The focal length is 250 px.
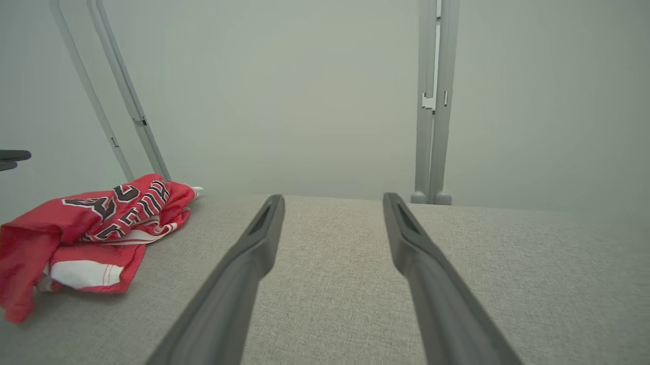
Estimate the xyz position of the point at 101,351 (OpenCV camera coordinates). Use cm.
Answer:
(-21.4, 16.3, 22.7)

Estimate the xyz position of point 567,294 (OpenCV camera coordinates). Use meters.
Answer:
(0.227, 0.105, 0.221)

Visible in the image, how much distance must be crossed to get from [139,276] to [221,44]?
64.4 centimetres

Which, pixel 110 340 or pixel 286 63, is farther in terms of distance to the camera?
pixel 286 63

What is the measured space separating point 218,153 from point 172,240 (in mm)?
555

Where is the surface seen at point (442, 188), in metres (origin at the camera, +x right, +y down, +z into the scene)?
(0.322, 0.020, 0.675)

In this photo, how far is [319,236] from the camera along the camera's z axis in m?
0.345

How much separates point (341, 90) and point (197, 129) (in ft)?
1.765

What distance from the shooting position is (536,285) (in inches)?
9.22

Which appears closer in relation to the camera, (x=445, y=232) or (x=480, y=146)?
(x=445, y=232)

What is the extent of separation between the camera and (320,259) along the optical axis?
30.1cm

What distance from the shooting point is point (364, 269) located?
277 mm

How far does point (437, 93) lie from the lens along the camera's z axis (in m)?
0.582

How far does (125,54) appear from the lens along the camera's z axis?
83.0 centimetres

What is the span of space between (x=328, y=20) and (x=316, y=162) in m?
0.373

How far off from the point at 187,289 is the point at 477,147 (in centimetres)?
65.4

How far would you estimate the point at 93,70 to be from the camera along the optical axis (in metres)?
0.753

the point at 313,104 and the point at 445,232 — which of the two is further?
the point at 313,104

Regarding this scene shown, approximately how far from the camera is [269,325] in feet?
0.752

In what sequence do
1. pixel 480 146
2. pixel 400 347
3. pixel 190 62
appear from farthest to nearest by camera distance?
1. pixel 190 62
2. pixel 480 146
3. pixel 400 347

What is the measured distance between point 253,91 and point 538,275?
29.09 inches

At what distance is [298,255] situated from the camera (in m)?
0.311

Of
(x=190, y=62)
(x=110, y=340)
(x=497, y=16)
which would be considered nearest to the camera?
(x=110, y=340)
